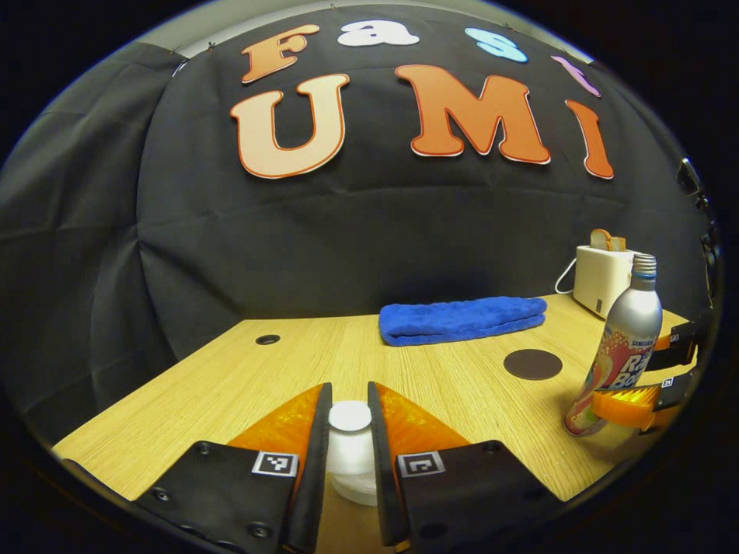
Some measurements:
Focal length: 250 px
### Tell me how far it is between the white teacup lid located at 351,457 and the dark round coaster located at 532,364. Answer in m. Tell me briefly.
~0.339 meters

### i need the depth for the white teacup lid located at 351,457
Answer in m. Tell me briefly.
0.079 meters from the camera.

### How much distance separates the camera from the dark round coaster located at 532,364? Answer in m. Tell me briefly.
Looks like 0.294 meters.

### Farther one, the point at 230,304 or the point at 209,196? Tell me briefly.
Looks like the point at 230,304.

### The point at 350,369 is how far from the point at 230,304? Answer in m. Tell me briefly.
Roughly 0.437 meters in a straight line.

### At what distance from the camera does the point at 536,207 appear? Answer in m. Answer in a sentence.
It's roughly 0.496 meters from the lens.

